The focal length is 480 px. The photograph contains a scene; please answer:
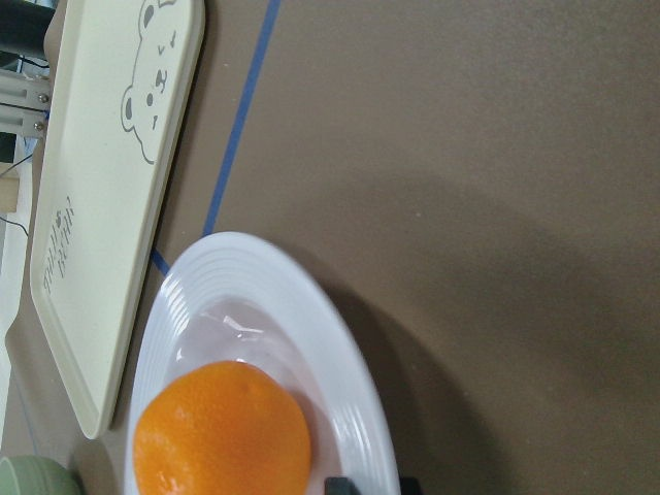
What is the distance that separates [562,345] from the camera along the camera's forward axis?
13.9 centimetres

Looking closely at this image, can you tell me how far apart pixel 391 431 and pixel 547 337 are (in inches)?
2.90

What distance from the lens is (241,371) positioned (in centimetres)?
18.5

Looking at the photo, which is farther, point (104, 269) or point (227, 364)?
point (104, 269)

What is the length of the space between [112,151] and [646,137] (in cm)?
37.3

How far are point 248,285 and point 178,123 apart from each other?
0.155m

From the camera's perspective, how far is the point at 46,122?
1.789 feet

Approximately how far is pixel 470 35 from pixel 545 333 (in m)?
0.102

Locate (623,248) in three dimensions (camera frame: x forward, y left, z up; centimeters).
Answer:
(12.8, -7.9, -0.1)

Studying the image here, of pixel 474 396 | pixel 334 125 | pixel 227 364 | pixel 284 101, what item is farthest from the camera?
pixel 284 101

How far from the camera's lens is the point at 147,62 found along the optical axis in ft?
1.124

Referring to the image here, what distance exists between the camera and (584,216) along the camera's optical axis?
13.5 cm

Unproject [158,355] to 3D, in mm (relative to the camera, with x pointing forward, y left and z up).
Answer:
(264, 95, -61)

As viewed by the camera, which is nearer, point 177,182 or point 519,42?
point 519,42

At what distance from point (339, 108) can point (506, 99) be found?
0.077 meters

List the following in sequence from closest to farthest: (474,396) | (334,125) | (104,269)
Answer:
(474,396) → (334,125) → (104,269)

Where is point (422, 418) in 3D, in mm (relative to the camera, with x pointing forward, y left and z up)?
(174, -34, -63)

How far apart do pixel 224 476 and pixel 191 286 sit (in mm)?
100

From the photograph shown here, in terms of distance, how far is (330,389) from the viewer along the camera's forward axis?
0.153m

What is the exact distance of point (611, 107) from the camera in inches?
5.16

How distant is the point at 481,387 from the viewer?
0.158m

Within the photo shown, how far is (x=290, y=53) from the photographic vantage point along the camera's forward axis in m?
0.233

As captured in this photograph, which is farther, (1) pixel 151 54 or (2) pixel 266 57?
(1) pixel 151 54
